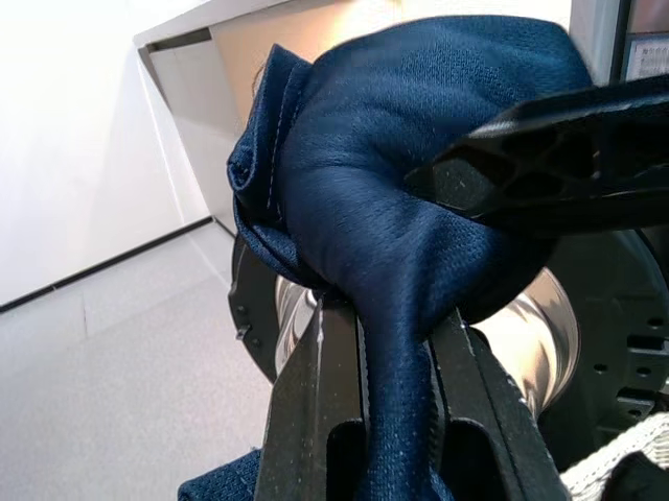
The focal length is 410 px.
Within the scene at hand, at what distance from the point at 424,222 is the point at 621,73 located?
304 mm

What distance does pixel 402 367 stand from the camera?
0.263ft

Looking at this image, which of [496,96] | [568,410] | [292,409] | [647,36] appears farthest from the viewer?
[568,410]

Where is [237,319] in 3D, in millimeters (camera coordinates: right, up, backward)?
(-113, -78, -487)

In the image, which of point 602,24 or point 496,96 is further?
point 602,24

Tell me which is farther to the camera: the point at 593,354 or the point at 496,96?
the point at 593,354

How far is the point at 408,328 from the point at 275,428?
0.03 m

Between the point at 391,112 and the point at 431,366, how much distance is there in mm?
69

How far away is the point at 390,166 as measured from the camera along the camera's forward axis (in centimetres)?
11.0

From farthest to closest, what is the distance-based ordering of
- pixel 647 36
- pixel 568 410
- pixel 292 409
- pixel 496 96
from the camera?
pixel 568 410, pixel 647 36, pixel 496 96, pixel 292 409

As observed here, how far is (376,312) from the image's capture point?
0.289ft

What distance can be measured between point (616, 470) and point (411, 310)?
0.39 metres

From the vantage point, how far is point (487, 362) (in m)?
0.08

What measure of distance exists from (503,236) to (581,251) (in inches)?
10.06

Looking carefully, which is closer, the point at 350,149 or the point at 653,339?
the point at 350,149

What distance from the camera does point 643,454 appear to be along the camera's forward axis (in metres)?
0.36

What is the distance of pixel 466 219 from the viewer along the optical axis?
9.5 cm

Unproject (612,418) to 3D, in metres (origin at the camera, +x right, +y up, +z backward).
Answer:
(0.263, -0.155, -0.385)

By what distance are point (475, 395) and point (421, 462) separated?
0.02 meters

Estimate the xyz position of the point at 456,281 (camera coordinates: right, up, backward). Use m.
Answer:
(0.027, -0.006, -0.091)

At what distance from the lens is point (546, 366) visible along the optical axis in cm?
33.9

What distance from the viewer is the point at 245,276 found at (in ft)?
1.43

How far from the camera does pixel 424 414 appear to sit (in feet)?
0.25
